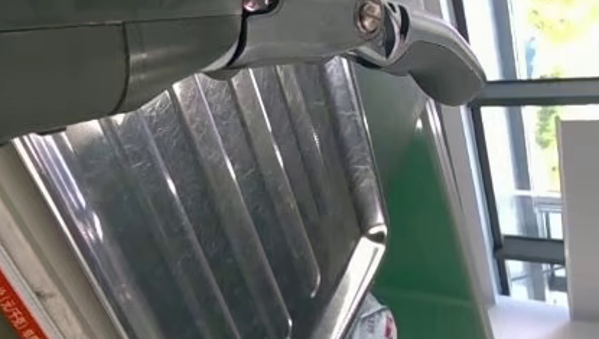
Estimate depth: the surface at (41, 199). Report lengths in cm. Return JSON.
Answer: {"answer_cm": 19.3}
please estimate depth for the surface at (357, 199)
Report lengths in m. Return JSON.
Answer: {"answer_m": 0.422}
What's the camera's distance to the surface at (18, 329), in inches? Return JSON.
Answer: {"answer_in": 8.0}
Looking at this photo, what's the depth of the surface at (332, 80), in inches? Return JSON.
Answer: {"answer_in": 15.3}
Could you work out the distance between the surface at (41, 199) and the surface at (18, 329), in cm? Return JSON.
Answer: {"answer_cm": 4.7}
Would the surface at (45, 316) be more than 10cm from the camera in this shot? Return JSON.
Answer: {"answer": true}
